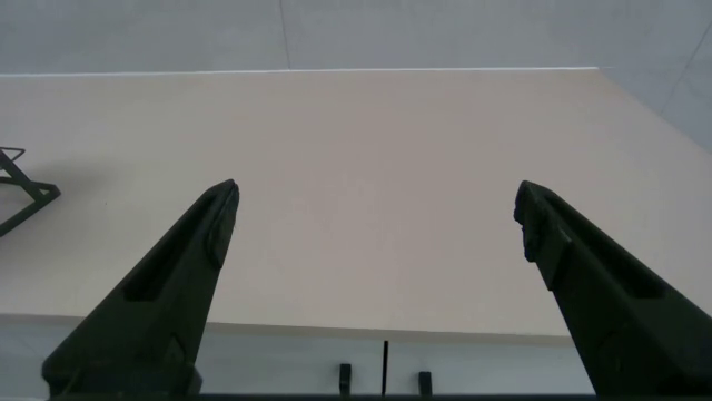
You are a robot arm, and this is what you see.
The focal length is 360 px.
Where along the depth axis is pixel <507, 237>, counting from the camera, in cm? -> 37.2 cm
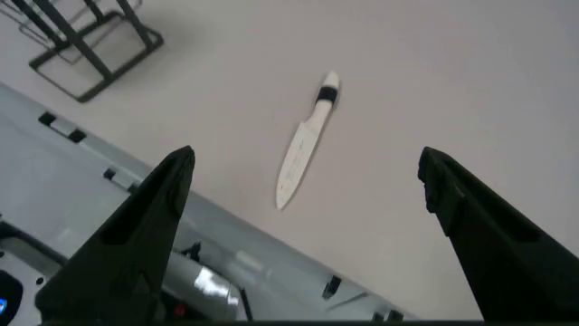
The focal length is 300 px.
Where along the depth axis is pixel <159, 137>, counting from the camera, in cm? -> 36.5 cm
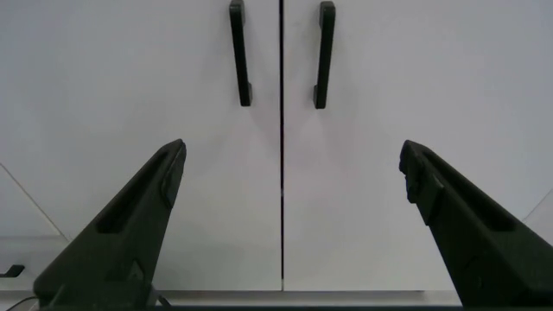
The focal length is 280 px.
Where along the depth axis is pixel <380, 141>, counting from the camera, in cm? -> 35.0 cm
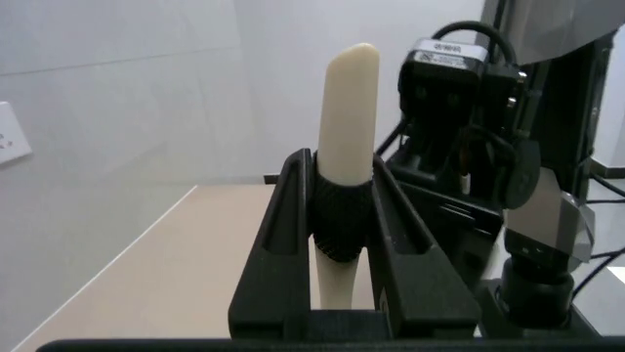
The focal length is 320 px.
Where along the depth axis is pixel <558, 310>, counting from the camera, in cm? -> 39.2 cm
